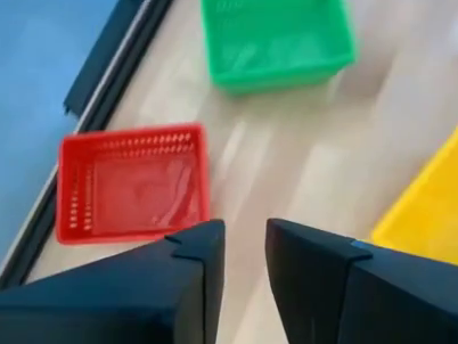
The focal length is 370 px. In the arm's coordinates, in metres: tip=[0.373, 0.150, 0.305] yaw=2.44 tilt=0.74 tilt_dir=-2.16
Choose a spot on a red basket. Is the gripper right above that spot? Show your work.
Red basket: pixel (132, 172)
Where the gripper would land: (253, 301)
Gap right in the picture ≈ -0.136 m
Gap up in the picture ≈ 0.143 m
Picture right, in the arm's axes = (cos(yaw), sin(yaw)) = (cos(2.44), sin(2.44)) = (-0.764, 0.645)
Picture up, in the arm's axes = (-sin(yaw), cos(yaw)) = (-0.645, -0.764)
Move = gap right · picture right + gap up · picture up = -0.136 · (-0.764, 0.645) + 0.143 · (-0.645, -0.764) = (0.012, -0.197) m
Goal = tip + move = (0.373, 0.150) + (0.012, -0.197) = (0.385, -0.047) m
Length of the move = √(0.012² + (-0.197)²) = 0.197 m
Lined up (within 0.02 m)? 0.197 ≥ 0.02, so no
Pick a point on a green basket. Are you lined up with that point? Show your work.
Green basket: pixel (279, 38)
Where the gripper would land: (253, 301)
Gap right in the picture ≈ 0.047 m
Gap up in the picture ≈ 0.308 m
Picture right, in the arm's axes = (cos(yaw), sin(yaw)) = (cos(2.44), sin(2.44)) = (-0.764, 0.645)
Picture up, in the arm's axes = (-sin(yaw), cos(yaw)) = (-0.645, -0.764)
Move = gap right · picture right + gap up · picture up = 0.047 · (-0.764, 0.645) + 0.308 · (-0.645, -0.764) = (-0.235, -0.205) m
Goal = tip + move = (0.373, 0.150) + (-0.235, -0.205) = (0.138, -0.055) m
Length of the move = √((-0.235)² + (-0.205)²) = 0.312 m
Lined up (within 0.02 m)? 0.312 ≥ 0.02, so no
